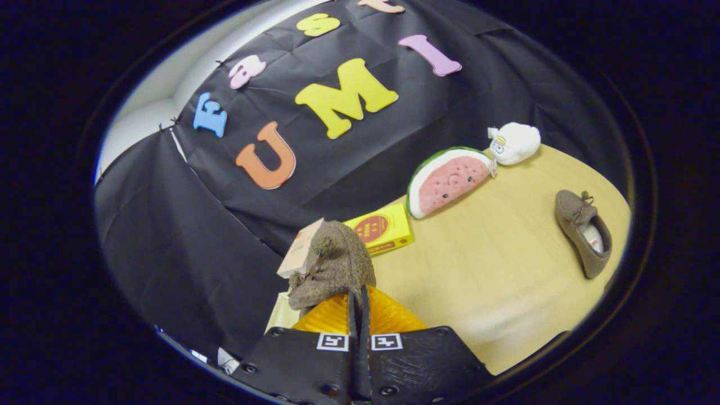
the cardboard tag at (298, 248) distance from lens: 25.3in
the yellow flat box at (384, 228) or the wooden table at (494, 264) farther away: the yellow flat box
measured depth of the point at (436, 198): 19.6in
